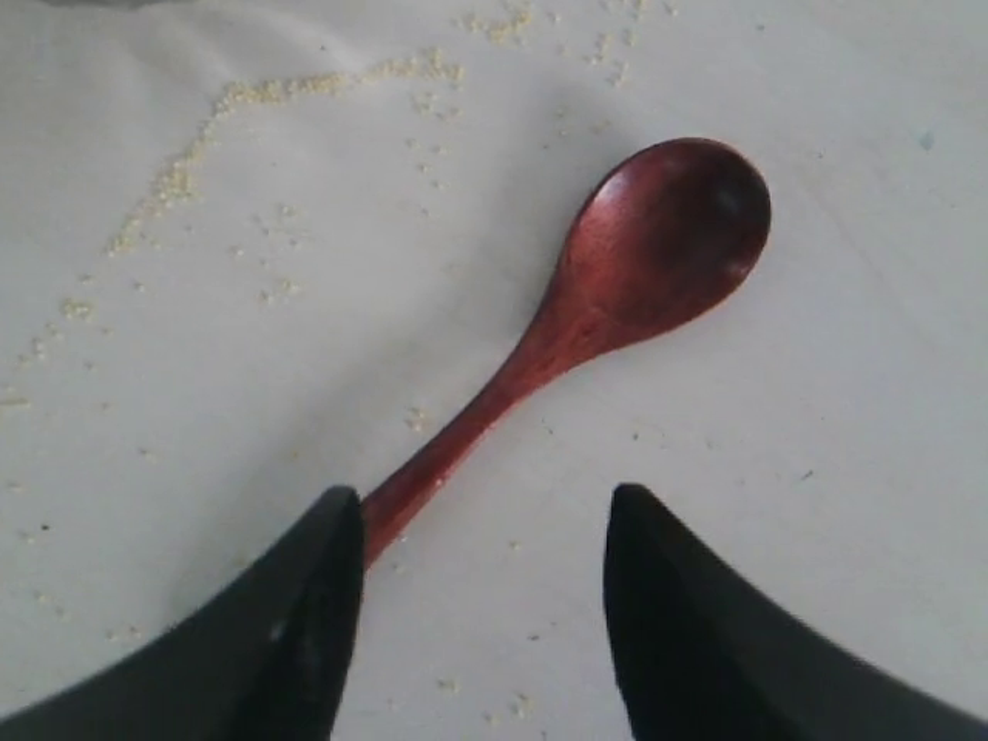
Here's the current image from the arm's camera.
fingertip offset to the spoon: right 4.7 cm; up 2.9 cm; forward 8.9 cm
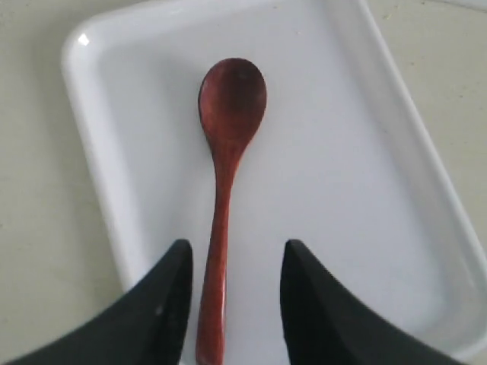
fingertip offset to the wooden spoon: left 0.4 cm; up 3.1 cm; forward 12.1 cm
